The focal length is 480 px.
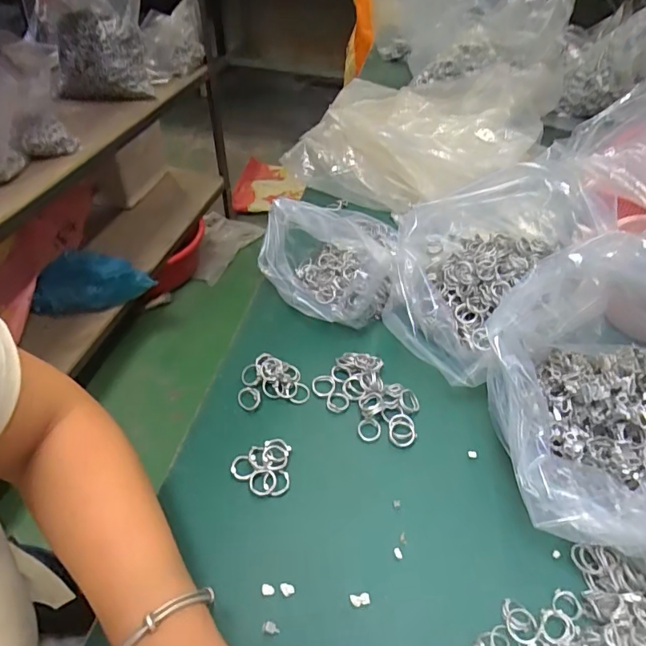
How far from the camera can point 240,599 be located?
320 millimetres

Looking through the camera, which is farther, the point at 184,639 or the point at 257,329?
the point at 257,329

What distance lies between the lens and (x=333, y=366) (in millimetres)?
459

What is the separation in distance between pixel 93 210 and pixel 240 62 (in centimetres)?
125.8

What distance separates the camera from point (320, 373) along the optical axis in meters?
0.454

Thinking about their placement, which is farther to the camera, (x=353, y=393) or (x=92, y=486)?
(x=353, y=393)

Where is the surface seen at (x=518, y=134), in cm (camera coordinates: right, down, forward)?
(30.3, -29.3, 74.5)

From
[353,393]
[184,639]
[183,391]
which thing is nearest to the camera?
[184,639]

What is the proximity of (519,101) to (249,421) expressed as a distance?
0.709 m

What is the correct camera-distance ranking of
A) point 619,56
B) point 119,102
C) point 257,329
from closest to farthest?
point 257,329 → point 619,56 → point 119,102

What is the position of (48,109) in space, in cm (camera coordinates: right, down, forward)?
(-56.4, -43.9, 98.6)

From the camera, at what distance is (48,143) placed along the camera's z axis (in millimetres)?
971

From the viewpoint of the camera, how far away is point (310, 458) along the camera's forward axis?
0.394m

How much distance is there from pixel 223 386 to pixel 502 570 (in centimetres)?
26.6

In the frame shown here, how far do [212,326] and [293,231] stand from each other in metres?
0.923

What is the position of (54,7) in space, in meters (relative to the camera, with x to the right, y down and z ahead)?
(-0.688, -0.809, 1.231)

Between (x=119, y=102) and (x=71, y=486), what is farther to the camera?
(x=119, y=102)

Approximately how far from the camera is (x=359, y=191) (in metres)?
0.659

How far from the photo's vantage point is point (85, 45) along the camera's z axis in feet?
3.696

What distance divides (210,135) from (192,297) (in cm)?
97.7

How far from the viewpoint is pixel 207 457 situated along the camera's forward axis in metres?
0.390

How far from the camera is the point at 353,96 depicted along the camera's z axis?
2.888ft

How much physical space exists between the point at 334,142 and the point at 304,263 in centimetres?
22.0
